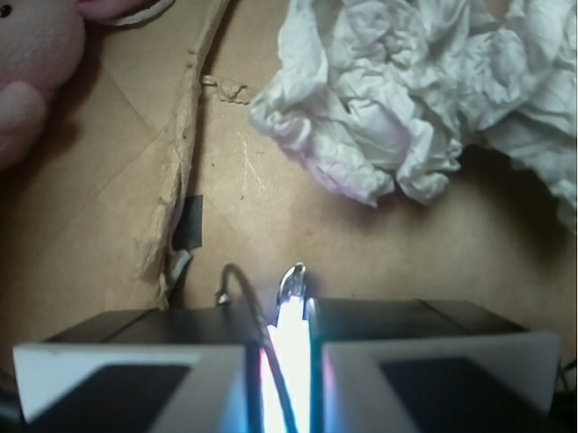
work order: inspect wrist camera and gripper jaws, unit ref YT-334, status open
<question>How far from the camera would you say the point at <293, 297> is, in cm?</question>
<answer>Maybe 7.1 cm.</answer>
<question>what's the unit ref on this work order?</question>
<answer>it's YT-334</answer>
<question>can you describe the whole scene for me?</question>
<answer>the camera looks down on a brown, cardboard-like surface with crumpled white paper at the upper right and part of a pink plush toy at the upper left. a torn strip of brown material runs down the left side. at the bottom are the black and white gripper jaws, with a thin dark wire and a bright glow between them.</answer>
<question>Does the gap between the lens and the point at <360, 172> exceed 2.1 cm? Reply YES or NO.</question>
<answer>YES</answer>
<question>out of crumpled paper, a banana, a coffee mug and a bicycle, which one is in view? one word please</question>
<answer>paper</answer>
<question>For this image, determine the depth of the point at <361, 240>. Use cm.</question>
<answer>Estimated at 7.1 cm.</answer>
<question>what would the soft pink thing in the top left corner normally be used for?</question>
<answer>it looks like a plush toy, so it's normally for playing with or cuddling.</answer>
